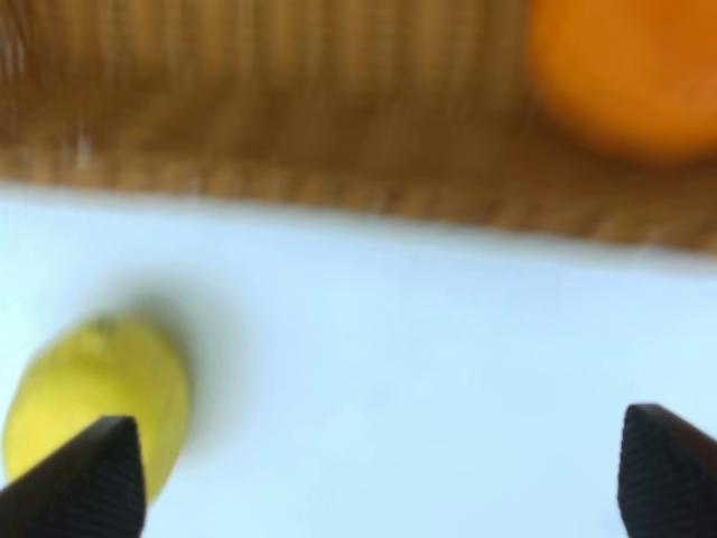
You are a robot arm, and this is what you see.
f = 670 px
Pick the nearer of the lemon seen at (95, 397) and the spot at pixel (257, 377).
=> The lemon seen at (95, 397)
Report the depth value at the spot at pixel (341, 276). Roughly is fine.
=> Approx. 28cm
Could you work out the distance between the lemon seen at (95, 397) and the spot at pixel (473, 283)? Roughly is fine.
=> Approx. 15cm
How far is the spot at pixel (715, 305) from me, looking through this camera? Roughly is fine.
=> Approx. 26cm
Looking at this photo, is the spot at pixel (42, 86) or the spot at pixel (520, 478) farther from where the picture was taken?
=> The spot at pixel (520, 478)
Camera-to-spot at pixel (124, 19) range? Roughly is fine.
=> Approx. 24cm
